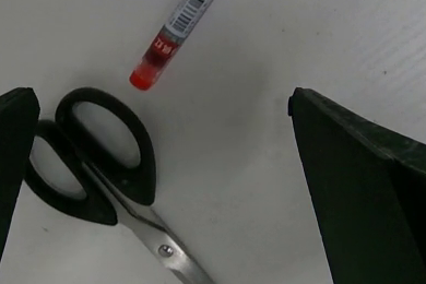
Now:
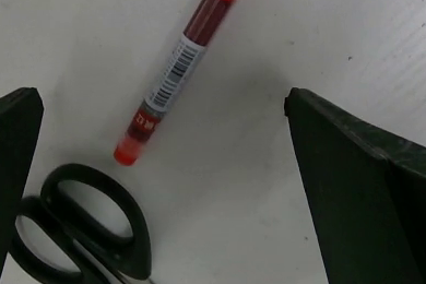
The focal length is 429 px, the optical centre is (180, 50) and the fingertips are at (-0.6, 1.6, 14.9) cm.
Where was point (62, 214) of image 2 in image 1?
[75, 136]
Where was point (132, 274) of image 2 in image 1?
[136, 199]
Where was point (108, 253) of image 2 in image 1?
[115, 178]
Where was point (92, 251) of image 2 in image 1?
[99, 175]
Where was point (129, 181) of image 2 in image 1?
[141, 108]
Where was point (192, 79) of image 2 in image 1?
[211, 8]
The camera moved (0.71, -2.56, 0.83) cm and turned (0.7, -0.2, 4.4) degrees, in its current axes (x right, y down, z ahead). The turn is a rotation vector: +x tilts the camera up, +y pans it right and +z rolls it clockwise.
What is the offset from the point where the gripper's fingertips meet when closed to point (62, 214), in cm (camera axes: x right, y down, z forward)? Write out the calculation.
Match in image 1: (75, 136)
Lens distortion: small
Without the rotation = (75, 136) rotated by (-0.7, 0.2, -4.4) degrees = (83, 149)
Disparity in y = 149 - 214 = -65 px
Pixels from centre = 149 - 50 = 99 px
Depth = (focal length * move down - pixels from centre * move ahead) / disparity = (429 * (-2.56) - 99 * 0.83) / (-65) = (-1098.24 - 82.17) / (-65) = -1180.41 / (-65) = 18.2 cm
Right of the camera = (x - centre x) * depth / focal length = (62 - 180) * 18.2 / 429 = -5.0 cm
Down from the camera = (y - centre y) * depth / focal length = (214 - 50) * 18.2 / 429 = 7.0 cm
Offset = (right, down, depth) - fingertips = (-5.0, 7.0, 18.2) - (-0.6, 1.6, 14.9) = (-4.4, 5.4, 3.3) cm
Between the fingers? no
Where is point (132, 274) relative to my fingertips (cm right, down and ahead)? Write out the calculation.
Match in image 1: (136, 199)
Lens distortion: small
Without the rotation = (136, 199) rotated by (-0.7, 0.2, -4.4) degrees = (149, 208)
Disparity in y = 208 - 274 = -66 px
Pixels from centre = 208 - 50 = 158 px
Depth = (focal length * move down - pixels from centre * move ahead) / disparity = (429 * (-2.56) - 158 * 0.83) / (-66) = (-1098.24 - 131.14) / (-66) = -1229.38 / (-66) = 18.6 cm
Right of the camera = (x - centre x) * depth / focal length = (132 - 180) * 18.6 / 429 = -2.1 cm
Down from the camera = (y - centre y) * depth / focal length = (274 - 50) * 18.6 / 429 = 9.7 cm
Offset = (right, down, depth) - fingertips = (-2.1, 9.7, 18.6) - (-0.6, 1.6, 14.9) = (-1.5, 8.1, 3.7) cm
Between the fingers? no
